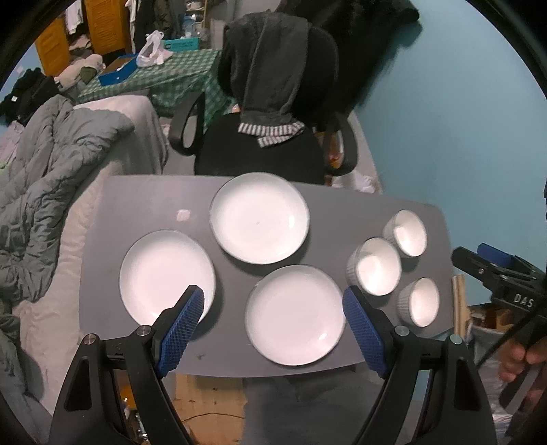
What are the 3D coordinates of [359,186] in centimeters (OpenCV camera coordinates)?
(38.4, -19.6, 85.5)

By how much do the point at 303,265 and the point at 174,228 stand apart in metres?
0.238

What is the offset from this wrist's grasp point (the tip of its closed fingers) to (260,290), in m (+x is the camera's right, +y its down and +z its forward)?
(-0.020, 0.062, 0.203)

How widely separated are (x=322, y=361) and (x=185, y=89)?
1521 millimetres

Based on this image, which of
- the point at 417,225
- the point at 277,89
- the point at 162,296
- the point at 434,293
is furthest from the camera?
the point at 277,89

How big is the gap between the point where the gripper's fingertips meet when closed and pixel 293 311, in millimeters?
237

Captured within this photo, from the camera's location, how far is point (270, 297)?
339mm

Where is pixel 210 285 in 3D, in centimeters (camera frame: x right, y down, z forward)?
(-9.6, 8.5, 30.8)

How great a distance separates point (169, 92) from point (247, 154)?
3.130 feet

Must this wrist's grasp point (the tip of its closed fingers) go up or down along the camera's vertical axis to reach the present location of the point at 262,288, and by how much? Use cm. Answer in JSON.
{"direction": "down", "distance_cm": 5.9}

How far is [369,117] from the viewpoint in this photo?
0.865 meters

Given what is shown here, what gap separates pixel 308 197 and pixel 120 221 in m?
0.382

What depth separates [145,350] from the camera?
6.0cm

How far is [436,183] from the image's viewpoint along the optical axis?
0.525 m

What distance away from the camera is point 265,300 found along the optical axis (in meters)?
0.335

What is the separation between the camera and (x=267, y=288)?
0.338m

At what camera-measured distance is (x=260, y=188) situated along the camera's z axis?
1.242ft

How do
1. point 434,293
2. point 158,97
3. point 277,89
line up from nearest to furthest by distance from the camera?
1. point 434,293
2. point 277,89
3. point 158,97

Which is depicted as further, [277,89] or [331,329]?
[277,89]

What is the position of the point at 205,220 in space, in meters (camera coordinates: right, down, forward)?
(-0.121, -0.019, 0.367)

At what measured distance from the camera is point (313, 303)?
35.0cm

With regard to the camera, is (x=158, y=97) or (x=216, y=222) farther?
(x=158, y=97)

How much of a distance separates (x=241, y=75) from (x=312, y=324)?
78.1 cm

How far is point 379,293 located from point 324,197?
22.5 centimetres

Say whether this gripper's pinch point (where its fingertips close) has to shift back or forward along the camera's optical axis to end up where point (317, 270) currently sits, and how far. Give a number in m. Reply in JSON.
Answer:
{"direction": "forward", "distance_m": 0.214}

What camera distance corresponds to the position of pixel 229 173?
2.144ft

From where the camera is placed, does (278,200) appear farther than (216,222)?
Yes
